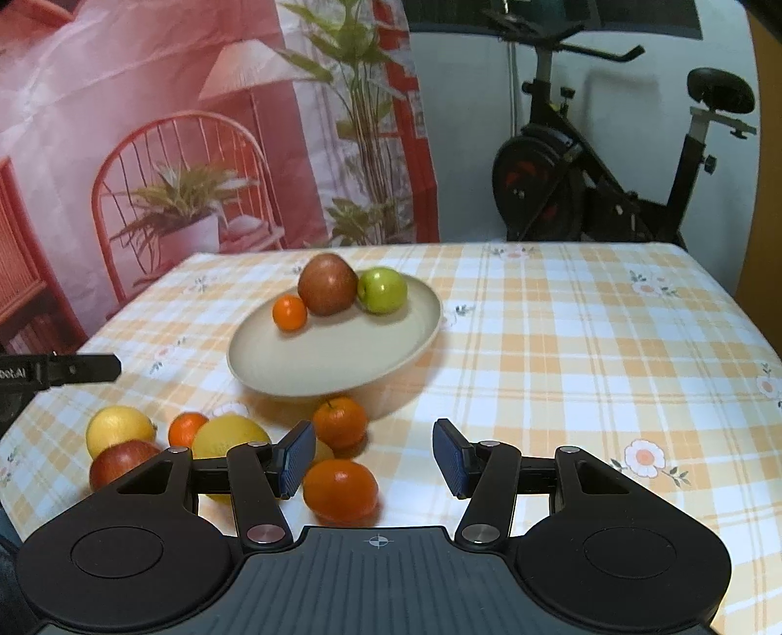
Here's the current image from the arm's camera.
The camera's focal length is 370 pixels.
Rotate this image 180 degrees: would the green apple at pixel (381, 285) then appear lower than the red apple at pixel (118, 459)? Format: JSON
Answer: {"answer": "yes"}
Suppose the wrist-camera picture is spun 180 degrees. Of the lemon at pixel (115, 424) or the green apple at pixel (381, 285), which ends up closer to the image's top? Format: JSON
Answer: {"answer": "the lemon"}
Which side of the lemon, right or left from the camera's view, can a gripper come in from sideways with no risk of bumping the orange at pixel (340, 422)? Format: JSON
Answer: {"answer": "left"}
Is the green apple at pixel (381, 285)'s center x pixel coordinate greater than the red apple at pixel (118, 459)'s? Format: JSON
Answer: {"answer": "yes"}
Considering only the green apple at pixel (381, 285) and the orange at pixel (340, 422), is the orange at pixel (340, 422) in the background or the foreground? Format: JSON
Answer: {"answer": "the foreground"}
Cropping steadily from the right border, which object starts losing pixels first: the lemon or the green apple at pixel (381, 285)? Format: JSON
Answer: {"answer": "the green apple"}
